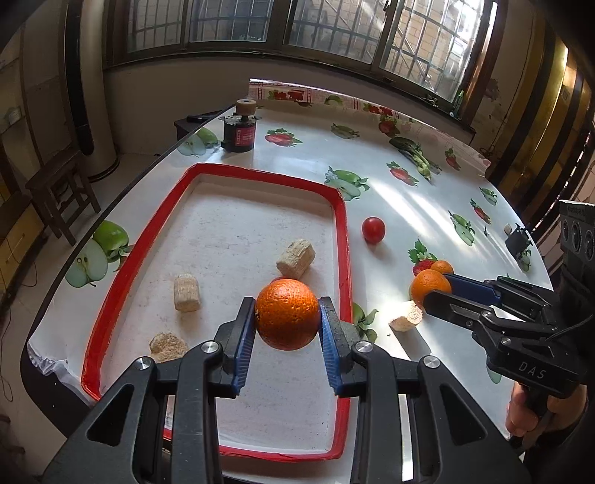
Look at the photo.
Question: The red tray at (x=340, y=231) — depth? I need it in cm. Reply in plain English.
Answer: The red tray at (x=340, y=231) is at a depth of 26.4 cm.

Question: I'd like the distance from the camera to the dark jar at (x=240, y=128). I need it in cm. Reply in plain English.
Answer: The distance between the lens and the dark jar at (x=240, y=128) is 34.4 cm.

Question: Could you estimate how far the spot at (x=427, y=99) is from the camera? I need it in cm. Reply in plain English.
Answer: The spot at (x=427, y=99) lies at roughly 101.9 cm from the camera.

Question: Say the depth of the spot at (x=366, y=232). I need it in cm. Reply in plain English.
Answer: From the lens, the spot at (x=366, y=232) is about 27.6 cm away.

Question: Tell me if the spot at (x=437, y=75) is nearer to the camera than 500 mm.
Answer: No

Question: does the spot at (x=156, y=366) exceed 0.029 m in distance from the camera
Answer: Yes

